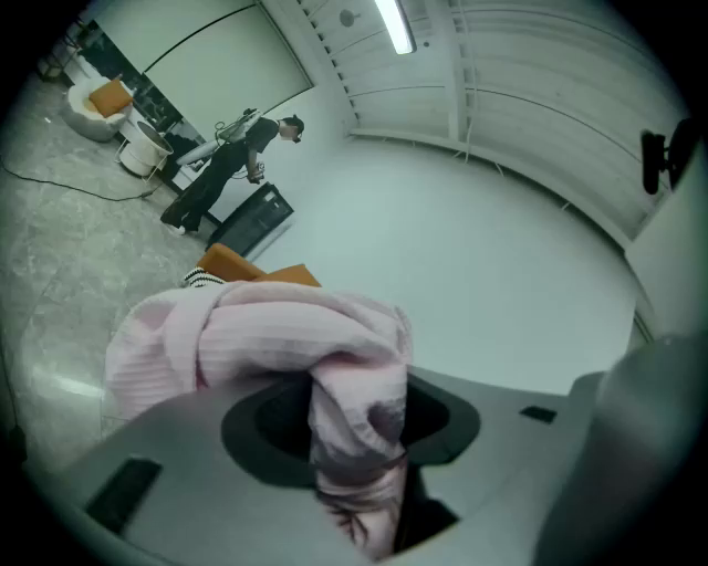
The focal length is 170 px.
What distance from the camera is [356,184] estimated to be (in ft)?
5.456

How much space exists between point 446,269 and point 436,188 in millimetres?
811

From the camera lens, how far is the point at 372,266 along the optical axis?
114.2cm

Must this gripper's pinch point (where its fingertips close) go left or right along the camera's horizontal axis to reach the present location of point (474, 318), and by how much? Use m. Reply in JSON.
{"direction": "right", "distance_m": 0.616}

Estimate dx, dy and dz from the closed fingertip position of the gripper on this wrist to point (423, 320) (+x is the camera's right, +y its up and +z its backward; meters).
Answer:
(0.370, -0.147, -0.748)

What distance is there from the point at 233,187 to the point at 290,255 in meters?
1.596

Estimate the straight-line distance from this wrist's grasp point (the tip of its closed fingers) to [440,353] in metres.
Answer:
0.824

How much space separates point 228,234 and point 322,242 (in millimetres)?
1061

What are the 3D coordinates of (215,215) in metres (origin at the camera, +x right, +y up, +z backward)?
(-2.038, 1.009, -1.941)

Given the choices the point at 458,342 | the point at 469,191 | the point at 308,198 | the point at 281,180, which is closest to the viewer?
the point at 458,342

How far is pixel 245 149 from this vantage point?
1.095 m

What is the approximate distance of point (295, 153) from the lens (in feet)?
6.720

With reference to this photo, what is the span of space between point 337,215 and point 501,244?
1.349 metres

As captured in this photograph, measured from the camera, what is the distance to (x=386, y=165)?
1.641 meters

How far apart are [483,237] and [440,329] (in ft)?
2.228

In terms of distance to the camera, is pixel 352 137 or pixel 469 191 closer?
pixel 469 191

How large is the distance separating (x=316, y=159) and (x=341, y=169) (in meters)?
0.713

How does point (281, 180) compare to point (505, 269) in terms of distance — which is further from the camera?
point (281, 180)

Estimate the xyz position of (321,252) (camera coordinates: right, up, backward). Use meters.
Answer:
(-0.273, 0.261, -1.384)

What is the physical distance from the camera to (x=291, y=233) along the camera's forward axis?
1677 mm

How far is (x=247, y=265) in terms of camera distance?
3.154ft

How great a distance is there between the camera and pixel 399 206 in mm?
1294

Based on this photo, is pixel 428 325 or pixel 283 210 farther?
pixel 283 210

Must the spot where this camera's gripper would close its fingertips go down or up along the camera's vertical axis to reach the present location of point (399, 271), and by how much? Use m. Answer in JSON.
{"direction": "up", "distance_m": 0.130}

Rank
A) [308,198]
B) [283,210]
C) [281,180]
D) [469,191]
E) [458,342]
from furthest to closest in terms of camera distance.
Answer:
[281,180] → [308,198] → [283,210] → [469,191] → [458,342]

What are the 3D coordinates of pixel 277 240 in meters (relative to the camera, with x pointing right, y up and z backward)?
(-0.848, 0.476, -1.724)

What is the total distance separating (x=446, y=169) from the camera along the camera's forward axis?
1296 mm
